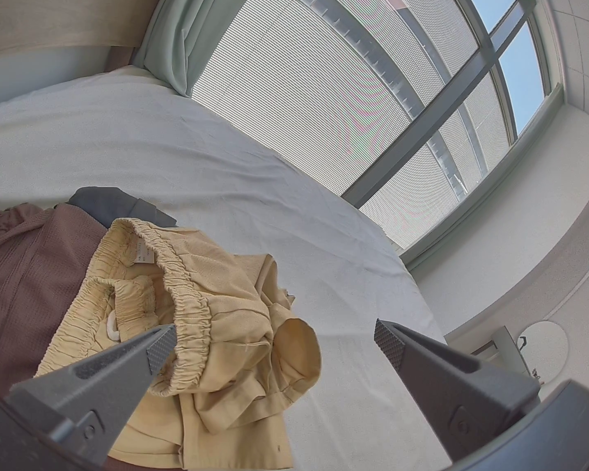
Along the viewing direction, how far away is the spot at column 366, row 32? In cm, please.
Around 84.2cm.
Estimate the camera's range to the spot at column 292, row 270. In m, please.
Around 0.486m.
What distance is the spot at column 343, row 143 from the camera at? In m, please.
Around 1.322m.
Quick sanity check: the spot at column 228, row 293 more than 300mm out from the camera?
No.
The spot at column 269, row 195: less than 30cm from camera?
No.
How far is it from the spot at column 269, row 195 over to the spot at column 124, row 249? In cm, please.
Around 50.4cm.
